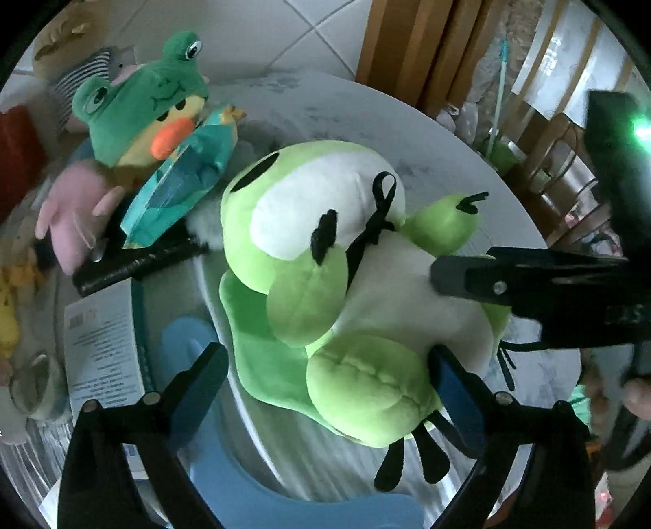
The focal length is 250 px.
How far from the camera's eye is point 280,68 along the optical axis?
19.62 inches

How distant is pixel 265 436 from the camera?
149mm

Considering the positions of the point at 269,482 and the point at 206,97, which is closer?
the point at 269,482

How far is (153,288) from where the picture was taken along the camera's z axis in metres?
0.19

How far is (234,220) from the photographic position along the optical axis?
0.14 m

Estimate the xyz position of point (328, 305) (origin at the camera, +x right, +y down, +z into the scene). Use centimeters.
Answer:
(0.2, 1.5, 11.4)

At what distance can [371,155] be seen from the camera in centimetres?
14.7

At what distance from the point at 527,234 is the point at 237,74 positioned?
2.371ft

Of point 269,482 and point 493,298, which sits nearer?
point 493,298

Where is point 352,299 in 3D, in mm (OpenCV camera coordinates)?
(14, 14, 124)

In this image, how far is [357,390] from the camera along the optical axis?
9.4 centimetres

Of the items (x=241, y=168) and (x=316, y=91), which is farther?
(x=316, y=91)

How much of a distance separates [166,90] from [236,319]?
194 millimetres

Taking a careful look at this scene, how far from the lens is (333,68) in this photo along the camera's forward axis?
0.56 metres

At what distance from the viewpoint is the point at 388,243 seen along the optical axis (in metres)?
0.14

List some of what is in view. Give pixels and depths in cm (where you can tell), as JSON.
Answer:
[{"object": "teal packet", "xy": [178, 183], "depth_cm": 12.2}, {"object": "green frog hood", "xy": [142, 106], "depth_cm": 12.3}, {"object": "light green frog plush", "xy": [325, 285], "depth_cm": 11.0}, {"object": "wooden chair", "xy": [407, 41]}, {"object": "printed box", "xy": [101, 346]}, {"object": "pink plush", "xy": [68, 212]}]

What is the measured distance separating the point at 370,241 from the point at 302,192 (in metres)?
0.05

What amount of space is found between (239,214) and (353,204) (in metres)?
0.07
